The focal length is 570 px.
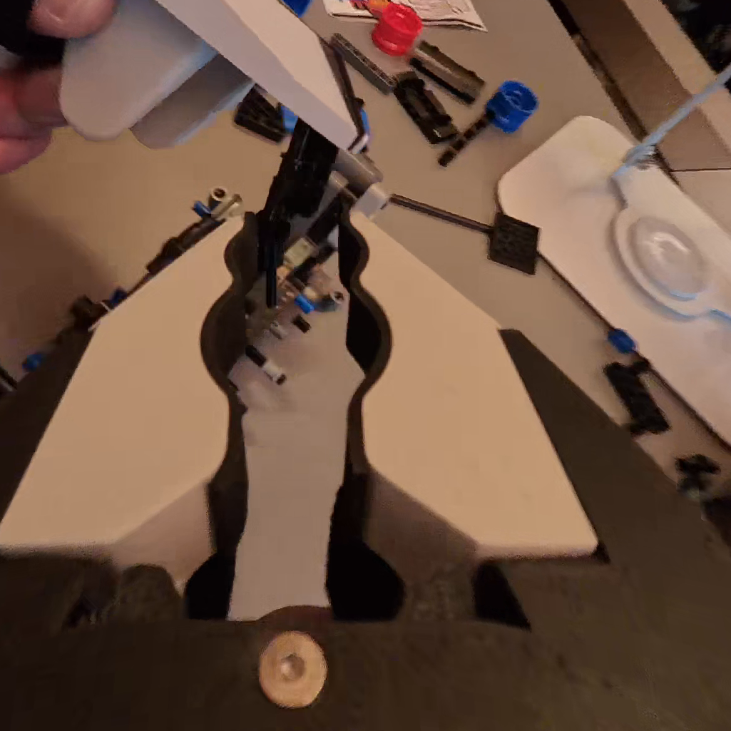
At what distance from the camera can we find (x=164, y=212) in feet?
0.874

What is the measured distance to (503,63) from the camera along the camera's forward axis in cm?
43.3

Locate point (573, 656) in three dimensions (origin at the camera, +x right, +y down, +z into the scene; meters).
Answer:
(0.018, 0.024, 0.058)

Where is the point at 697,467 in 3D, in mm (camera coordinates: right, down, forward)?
(176, 48, 349)

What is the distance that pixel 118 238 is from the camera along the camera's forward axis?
25.2 cm

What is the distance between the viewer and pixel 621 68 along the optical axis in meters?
0.502

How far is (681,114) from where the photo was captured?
1.173 ft

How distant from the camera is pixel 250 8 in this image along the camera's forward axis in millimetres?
114

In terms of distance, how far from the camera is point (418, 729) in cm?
5.2

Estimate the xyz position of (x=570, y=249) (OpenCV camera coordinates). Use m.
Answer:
(0.129, -0.081, 0.379)

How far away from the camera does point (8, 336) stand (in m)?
0.218

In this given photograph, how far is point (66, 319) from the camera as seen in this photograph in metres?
0.230
